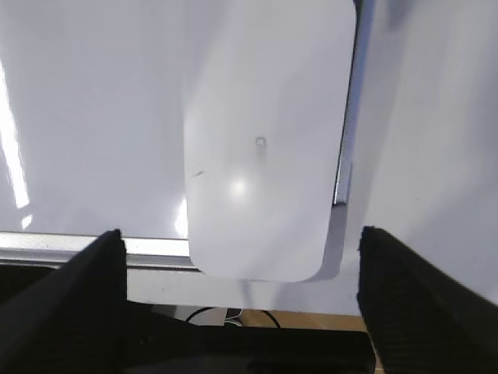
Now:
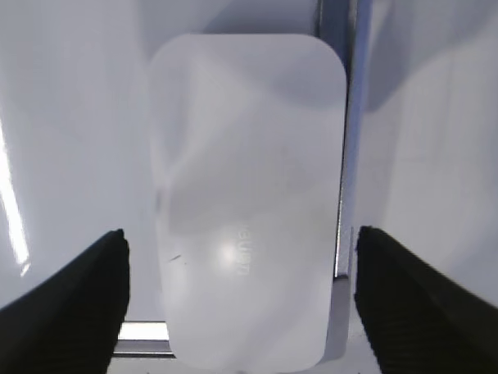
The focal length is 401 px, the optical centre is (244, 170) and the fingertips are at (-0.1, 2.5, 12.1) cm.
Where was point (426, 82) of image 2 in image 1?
[426, 26]
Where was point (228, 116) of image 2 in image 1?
[249, 46]
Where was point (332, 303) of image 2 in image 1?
[330, 226]
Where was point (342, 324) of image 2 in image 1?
[337, 246]
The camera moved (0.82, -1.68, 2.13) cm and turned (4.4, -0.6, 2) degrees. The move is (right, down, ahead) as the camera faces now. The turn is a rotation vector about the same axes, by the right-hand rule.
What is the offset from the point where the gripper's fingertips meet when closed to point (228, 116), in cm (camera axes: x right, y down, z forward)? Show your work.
Match in image 1: (249, 46)
Lens distortion: small
Corrected for the turn = (249, 46) rotated by (-4.4, 0.6, -2) degrees = (249, 79)
Shift in y = 79 - 116 = -37 px
Pixels from centre = 79 - 170 = -91 px
Depth = (focal length * move down - pixels from centre * move ahead) / shift = (401 * (-1.68) - (-91) * 2.13) / (-37) = (-673.68 - (-193.83)) / (-37) = -479.85 / (-37) = 13.0 cm
Right of the camera = (x - centre x) * depth / focal length = (228 - 244) * 13.0 / 401 = -0.5 cm
Down from the camera = (y - centre y) * depth / focal length = (116 - 170) * 13.0 / 401 = -1.8 cm
Offset = (right, down, depth) - fingertips = (-0.5, -1.8, 13.0) - (-0.1, 2.5, 12.1) = (-0.4, -4.3, 0.9) cm
Is that point where the fingertips would close? no
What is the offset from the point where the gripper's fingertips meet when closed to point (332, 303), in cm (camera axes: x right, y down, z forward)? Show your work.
Match in image 1: (330, 226)
Lens distortion: small
Corrected for the turn = (330, 226) rotated by (-4.4, 0.6, -2) degrees = (338, 255)
Shift in y = 255 - 303 = -48 px
Pixels from centre = 255 - 170 = 85 px
Depth = (focal length * move down - pixels from centre * move ahead) / shift = (401 * (-1.68) - 85 * 2.13) / (-48) = (-673.68 - 181.05) / (-48) = -854.73 / (-48) = 17.8 cm
Right of the camera = (x - centre x) * depth / focal length = (332 - 244) * 17.8 / 401 = 3.9 cm
Down from the camera = (y - centre y) * depth / focal length = (303 - 170) * 17.8 / 401 = 5.9 cm
Offset = (right, down, depth) - fingertips = (3.9, 5.9, 17.8) - (-0.1, 2.5, 12.1) = (4.0, 3.4, 5.7) cm
Is that point where the fingertips would close? no
